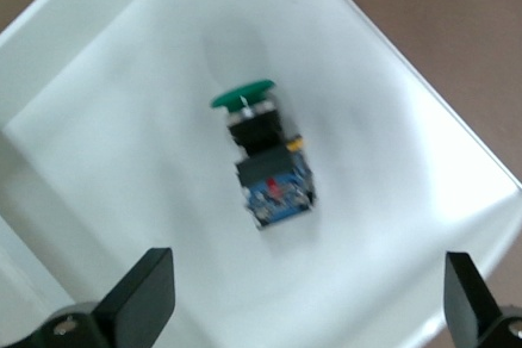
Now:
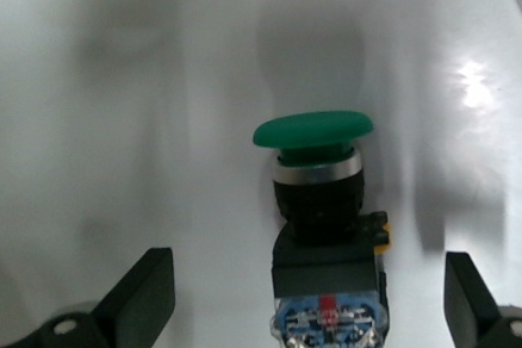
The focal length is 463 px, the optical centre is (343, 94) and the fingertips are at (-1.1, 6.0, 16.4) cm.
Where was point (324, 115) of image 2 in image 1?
[248, 87]
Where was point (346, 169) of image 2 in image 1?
[264, 110]
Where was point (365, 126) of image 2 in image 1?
[268, 85]
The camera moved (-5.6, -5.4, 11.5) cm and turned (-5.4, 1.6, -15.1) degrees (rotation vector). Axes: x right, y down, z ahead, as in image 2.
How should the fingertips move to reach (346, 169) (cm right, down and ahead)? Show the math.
Match in image 1: (264, 110)
Lens distortion: small
With the camera's turn undone = (264, 110) rotated by (5.4, -1.6, 15.1) degrees = (255, 44)
Parallax in y = 44 - 169 = -125 px
Pixels from centre = 44 - 94 = -50 px
Depth = (focal length * move down - pixels from centre * move ahead) / parallax = (463 * (-5.4) - (-50) * 11.5) / (-125) = (-2500.2 - (-575)) / (-125) = -1925.2 / (-125) = 15.4 cm
Right of the camera = (x - centre x) * depth / focal length = (346 - 343) * 15.4 / 463 = 0.1 cm
Down from the camera = (y - centre y) * depth / focal length = (169 - 94) * 15.4 / 463 = 2.5 cm
Offset = (right, down, depth) - fingertips = (0.1, 2.5, 15.4) - (-1.1, 6.0, 16.4) = (1.2, -3.5, -1.0) cm
Between the fingers? no
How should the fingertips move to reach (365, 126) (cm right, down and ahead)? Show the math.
Match in image 1: (268, 85)
Lens distortion: small
With the camera's turn undone = (268, 85) rotated by (5.4, -1.6, 15.1) degrees = (265, 20)
Parallax in y = 20 - 126 = -106 px
Pixels from centre = 20 - 94 = -74 px
Depth = (focal length * move down - pixels from centre * move ahead) / parallax = (463 * (-5.4) - (-74) * 11.5) / (-106) = (-2500.2 - (-851)) / (-106) = -1649.2 / (-106) = 15.6 cm
Right of the camera = (x - centre x) * depth / focal length = (365 - 343) * 15.6 / 463 = 0.7 cm
Down from the camera = (y - centre y) * depth / focal length = (126 - 94) * 15.6 / 463 = 1.1 cm
Offset = (right, down, depth) - fingertips = (0.7, 1.1, 15.6) - (-1.1, 6.0, 16.4) = (1.8, -4.9, -0.8) cm
Between the fingers? no
